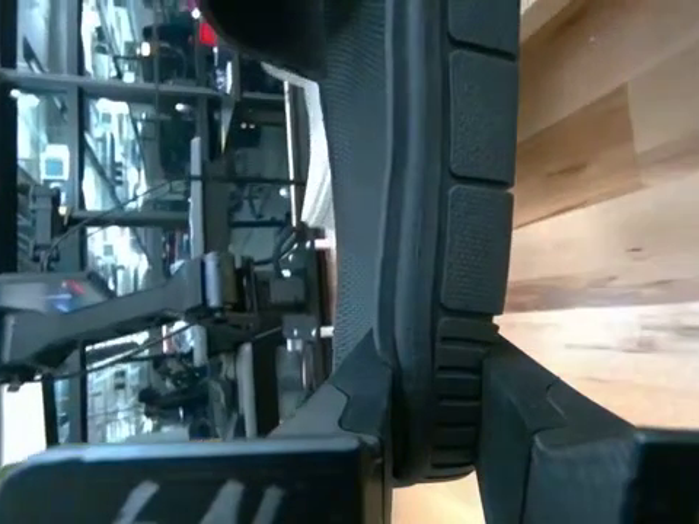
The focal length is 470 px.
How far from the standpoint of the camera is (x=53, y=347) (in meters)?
0.58

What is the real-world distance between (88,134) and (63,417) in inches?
80.48

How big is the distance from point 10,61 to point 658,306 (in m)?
4.41

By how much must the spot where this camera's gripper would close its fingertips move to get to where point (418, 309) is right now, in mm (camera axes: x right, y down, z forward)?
(-7, -10, -25)

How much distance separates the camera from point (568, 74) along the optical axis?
20.7cm

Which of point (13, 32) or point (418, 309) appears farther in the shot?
point (13, 32)

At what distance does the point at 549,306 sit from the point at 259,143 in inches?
143.64

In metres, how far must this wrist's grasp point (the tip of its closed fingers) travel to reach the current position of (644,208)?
0.12

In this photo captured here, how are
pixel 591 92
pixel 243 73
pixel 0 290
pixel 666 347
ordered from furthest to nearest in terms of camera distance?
pixel 243 73
pixel 0 290
pixel 591 92
pixel 666 347

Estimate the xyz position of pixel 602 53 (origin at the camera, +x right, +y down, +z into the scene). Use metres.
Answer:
(0.106, -0.087, 0.189)

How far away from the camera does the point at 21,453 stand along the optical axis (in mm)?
3189

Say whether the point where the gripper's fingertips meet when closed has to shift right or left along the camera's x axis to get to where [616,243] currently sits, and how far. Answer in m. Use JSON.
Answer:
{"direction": "right", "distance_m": 0.090}

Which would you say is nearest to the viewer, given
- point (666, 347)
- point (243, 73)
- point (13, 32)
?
point (666, 347)

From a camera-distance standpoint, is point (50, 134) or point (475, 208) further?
point (50, 134)

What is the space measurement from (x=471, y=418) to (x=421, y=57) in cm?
6.4

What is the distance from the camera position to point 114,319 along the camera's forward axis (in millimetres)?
574

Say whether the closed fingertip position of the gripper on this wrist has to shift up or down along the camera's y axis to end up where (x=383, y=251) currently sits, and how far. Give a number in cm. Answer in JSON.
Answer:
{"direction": "up", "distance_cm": 2.1}

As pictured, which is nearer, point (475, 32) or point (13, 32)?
point (475, 32)

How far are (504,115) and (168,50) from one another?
4425 millimetres

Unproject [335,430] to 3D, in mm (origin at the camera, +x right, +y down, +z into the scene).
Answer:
(-2, 22, 61)

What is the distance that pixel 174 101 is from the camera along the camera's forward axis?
3.88 metres

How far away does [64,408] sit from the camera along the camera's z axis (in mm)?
3346

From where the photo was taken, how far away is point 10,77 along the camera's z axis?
3.49 metres

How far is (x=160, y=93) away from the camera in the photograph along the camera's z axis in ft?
12.59

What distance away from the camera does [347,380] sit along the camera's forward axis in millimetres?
76

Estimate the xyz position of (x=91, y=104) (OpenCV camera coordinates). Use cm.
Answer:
(-194.9, -119.7, 372.9)

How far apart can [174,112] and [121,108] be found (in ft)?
1.23
